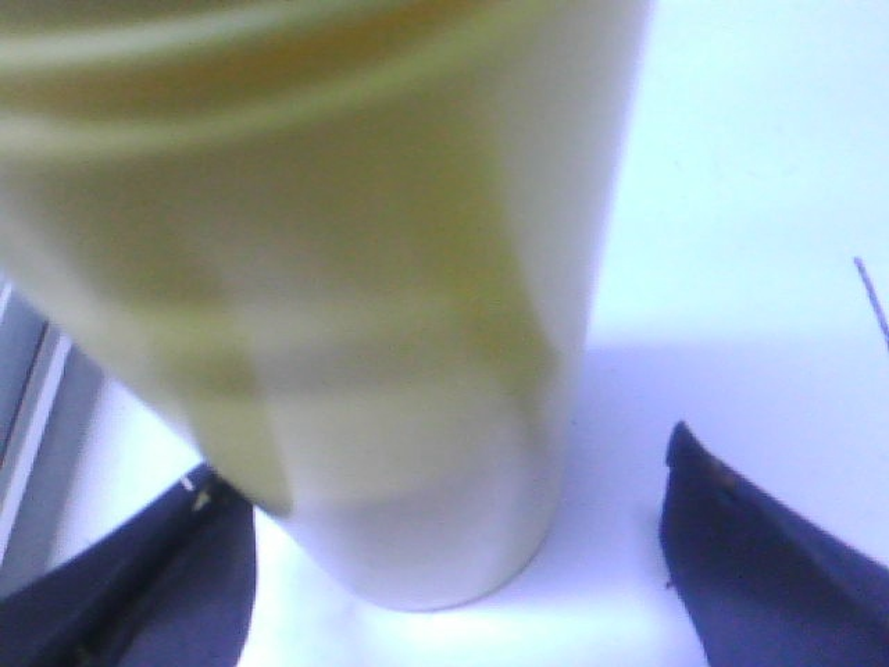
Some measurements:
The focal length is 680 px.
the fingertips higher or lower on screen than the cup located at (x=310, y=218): Lower.
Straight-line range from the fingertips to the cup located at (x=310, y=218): 8 cm.
